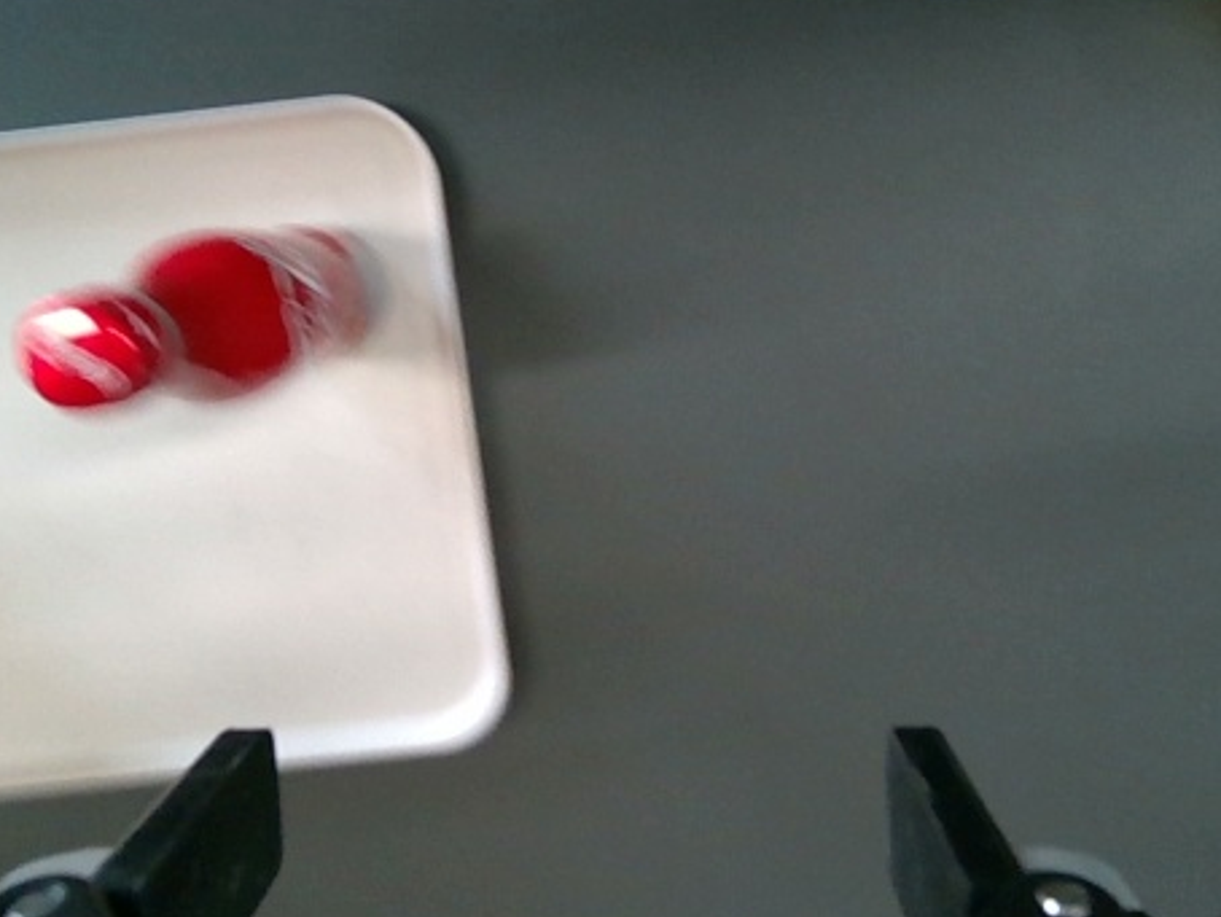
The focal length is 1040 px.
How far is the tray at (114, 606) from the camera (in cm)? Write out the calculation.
Real span ≈ 26.8 cm
Opposite edges: (72, 128), (141, 783)
Span in the image = √((141 − 72)² + (783 − 128)²) = 659 px
Depth = focal length × real span / span in the image = 1040 × 26.8 / 659 = 42.3 cm
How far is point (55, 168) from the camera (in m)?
0.397
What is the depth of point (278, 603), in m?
0.422
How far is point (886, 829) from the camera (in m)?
0.447
